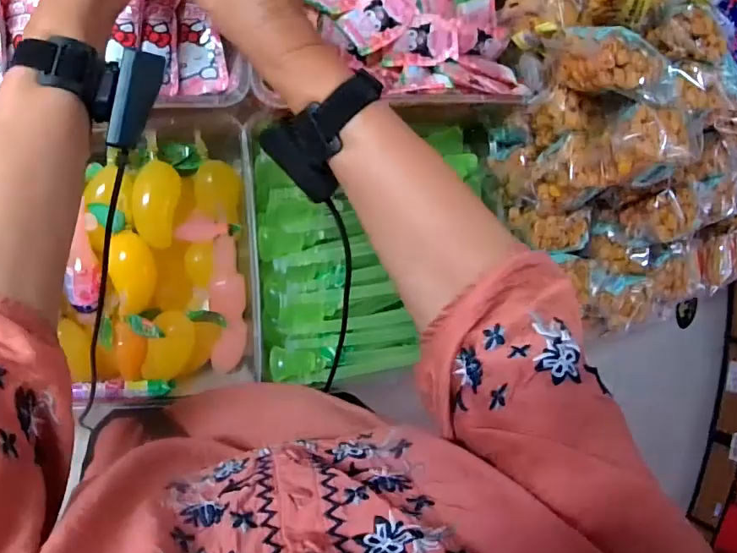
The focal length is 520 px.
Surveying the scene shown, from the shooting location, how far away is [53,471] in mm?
231

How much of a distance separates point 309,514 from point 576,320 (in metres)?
0.204

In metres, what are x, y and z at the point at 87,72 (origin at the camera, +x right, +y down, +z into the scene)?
(-0.171, -0.128, 0.272)

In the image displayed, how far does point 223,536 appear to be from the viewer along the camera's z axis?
23.3 cm

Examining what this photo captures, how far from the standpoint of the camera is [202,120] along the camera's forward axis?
49.5 centimetres

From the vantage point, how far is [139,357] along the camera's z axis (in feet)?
1.655

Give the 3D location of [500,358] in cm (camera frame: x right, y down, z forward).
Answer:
(7.8, 4.7, 29.2)

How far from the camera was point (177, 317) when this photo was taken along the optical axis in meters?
0.514

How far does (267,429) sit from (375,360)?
22.3cm

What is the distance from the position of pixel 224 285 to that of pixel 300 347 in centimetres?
10.5

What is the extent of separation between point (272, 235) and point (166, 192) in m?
0.121

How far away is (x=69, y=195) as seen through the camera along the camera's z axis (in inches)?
10.97

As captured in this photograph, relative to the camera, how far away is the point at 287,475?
277 mm

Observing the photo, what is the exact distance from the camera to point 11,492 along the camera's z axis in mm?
178

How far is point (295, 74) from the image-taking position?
31.9cm

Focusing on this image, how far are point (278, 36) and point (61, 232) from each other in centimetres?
19.2

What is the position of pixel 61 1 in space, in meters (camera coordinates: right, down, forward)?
(-0.189, -0.178, 0.257)
